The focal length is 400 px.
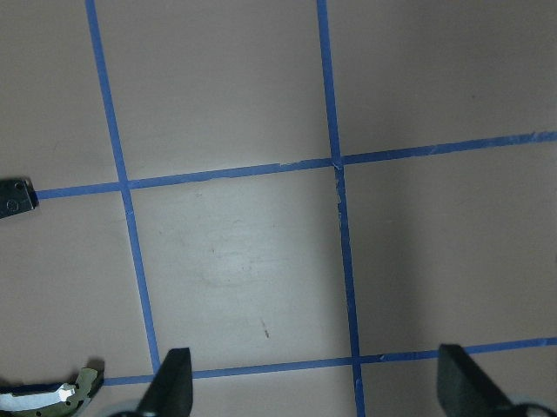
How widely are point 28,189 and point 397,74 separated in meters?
0.43

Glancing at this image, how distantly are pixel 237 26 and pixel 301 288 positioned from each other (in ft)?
0.97

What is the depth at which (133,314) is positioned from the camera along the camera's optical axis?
48.1 centimetres

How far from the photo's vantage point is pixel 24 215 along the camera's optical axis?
463mm

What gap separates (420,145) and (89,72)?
367 millimetres

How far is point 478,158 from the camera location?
0.44m

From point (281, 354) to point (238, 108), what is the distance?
0.963 ft

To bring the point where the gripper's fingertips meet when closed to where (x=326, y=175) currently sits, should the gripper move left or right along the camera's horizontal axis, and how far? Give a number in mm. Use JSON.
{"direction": "right", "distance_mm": 37}

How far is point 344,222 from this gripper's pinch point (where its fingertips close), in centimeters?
30.2

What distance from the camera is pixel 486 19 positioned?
411 mm

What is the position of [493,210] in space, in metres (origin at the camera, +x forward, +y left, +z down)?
(0.446, -0.235, 0.003)

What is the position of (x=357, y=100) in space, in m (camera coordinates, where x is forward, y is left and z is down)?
(0.430, -0.080, -0.115)

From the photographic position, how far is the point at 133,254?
468 mm

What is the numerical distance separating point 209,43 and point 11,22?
0.21 metres

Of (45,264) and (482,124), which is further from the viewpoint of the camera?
(45,264)

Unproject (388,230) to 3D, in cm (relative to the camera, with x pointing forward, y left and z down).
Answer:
(45.4, -12.0, 2.6)

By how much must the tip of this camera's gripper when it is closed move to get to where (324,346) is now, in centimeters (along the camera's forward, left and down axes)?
(32.1, -3.8, 10.7)

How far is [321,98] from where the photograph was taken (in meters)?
0.43

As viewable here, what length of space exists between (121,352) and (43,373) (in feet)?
0.34

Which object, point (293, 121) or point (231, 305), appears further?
point (231, 305)

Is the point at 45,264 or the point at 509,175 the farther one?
the point at 45,264

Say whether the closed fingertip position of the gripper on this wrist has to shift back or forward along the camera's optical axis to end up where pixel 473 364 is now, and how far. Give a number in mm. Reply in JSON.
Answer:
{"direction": "back", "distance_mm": 33}

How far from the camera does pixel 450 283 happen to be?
46.3 cm

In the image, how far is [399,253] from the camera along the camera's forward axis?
1.504 ft

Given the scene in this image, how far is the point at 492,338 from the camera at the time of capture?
0.47 metres
